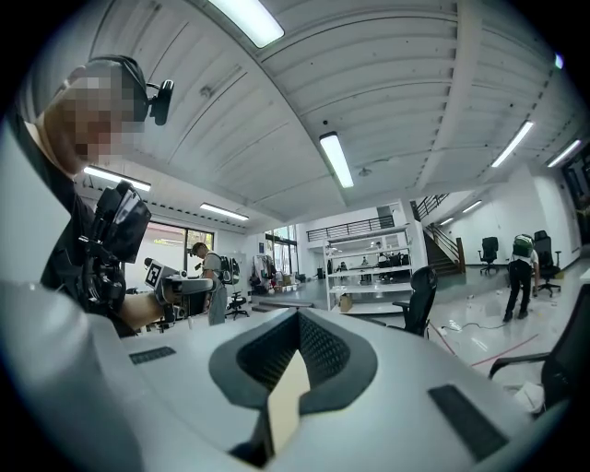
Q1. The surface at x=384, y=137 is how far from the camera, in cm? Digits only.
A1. 223.7

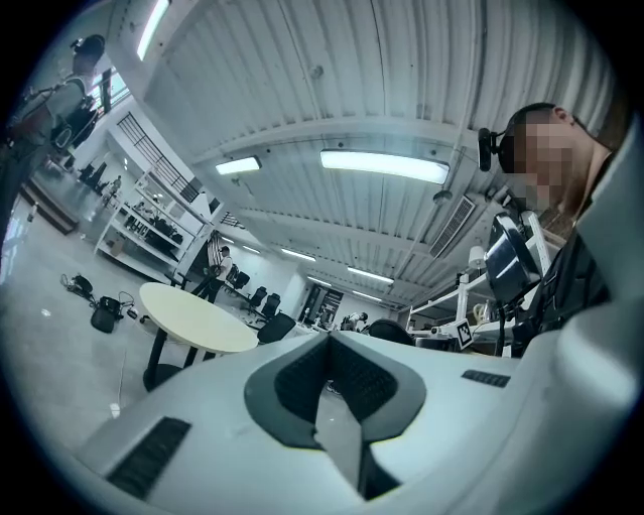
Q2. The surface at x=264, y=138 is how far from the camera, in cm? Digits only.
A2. 238.6

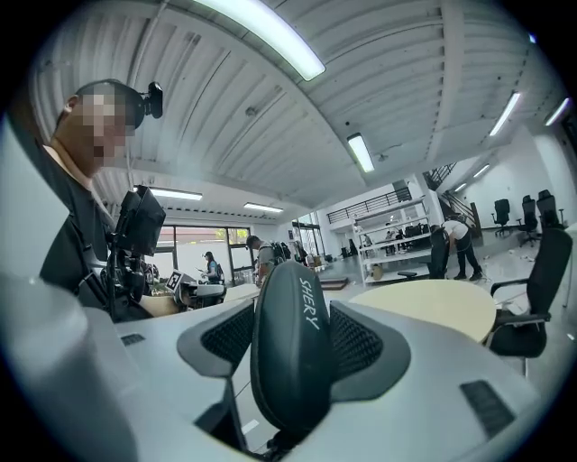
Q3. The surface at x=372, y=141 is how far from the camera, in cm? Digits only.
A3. 280.4

